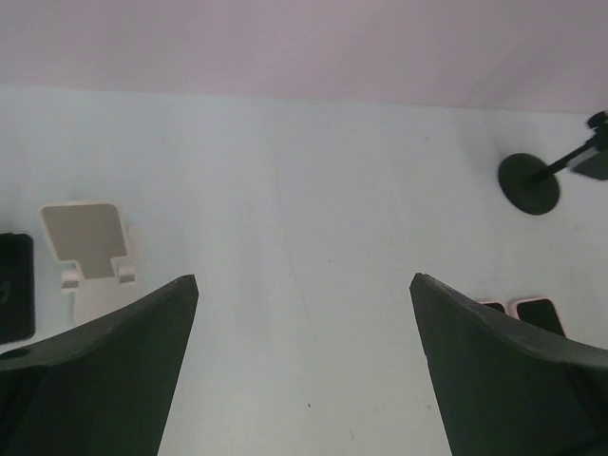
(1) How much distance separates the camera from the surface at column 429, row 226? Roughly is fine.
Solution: 55 cm.
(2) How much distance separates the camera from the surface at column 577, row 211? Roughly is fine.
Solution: 63 cm.
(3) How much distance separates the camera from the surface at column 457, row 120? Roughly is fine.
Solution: 64 cm.
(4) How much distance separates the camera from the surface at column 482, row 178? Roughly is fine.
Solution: 61 cm.
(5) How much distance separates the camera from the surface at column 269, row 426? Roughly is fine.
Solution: 41 cm.
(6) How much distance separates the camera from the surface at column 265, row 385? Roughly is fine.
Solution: 42 cm.
